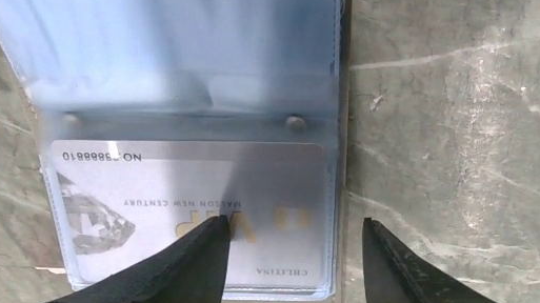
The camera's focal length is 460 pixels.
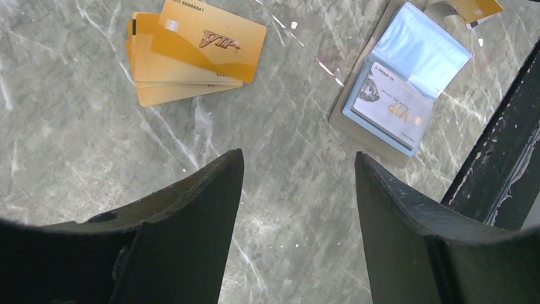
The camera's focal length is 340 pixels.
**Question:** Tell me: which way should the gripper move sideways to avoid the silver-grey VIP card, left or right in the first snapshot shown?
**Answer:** Right

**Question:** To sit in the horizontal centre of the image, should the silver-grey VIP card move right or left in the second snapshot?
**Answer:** Left

